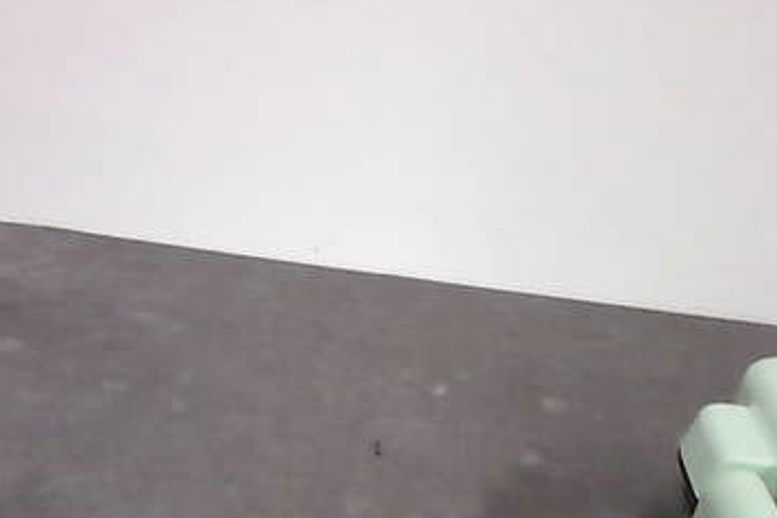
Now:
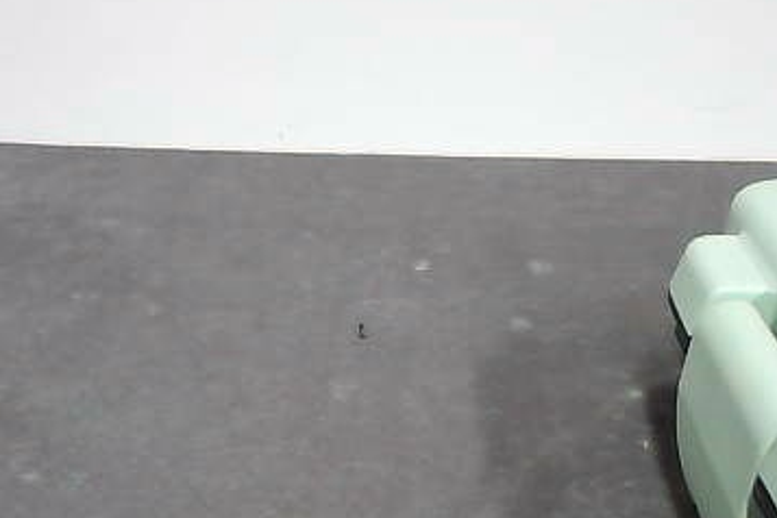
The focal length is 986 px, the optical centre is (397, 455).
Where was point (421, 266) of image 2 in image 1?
[439, 391]
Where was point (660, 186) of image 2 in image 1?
[672, 337]
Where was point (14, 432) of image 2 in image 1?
[33, 514]
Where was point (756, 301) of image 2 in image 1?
[763, 474]
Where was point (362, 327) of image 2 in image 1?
[378, 445]
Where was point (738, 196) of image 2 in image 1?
[753, 368]
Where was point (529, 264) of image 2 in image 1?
[543, 400]
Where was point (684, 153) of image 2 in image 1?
[696, 308]
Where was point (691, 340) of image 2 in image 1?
[698, 502]
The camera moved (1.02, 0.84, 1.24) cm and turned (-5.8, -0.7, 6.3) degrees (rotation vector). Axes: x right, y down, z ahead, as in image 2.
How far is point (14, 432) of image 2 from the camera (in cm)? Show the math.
Match in image 1: (33, 514)
Lens distortion: small
Without the rotation = (33, 514) rotated by (5.8, 0.7, -6.3) degrees = (51, 453)
Shift in x = 51 - 14 = 37 px
Pixels from centre = 51 - 397 = -346 px
Depth = (focal length * move right - pixels from centre * move ahead) / shift = (986 * 1.02 - (-346) * 1.24) / 37 = (1005.72 - (-429.04)) / 37 = 1434.76 / 37 = 38.8 cm
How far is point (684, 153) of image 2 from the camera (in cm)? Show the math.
Match in image 1: (696, 308)
Lens distortion: small
Without the rotation = (696, 308) rotated by (5.8, 0.7, -6.3) degrees = (692, 170)
Shift in y = 170 - 153 = 17 px
Pixels from centre = 170 - 455 = -285 px
Depth = (focal length * move down - pixels from centre * move ahead) / shift = (986 * 0.84 - (-285) * 1.24) / 17 = (828.24 - (-353.4)) / 17 = 1181.64 / 17 = 69.5 cm
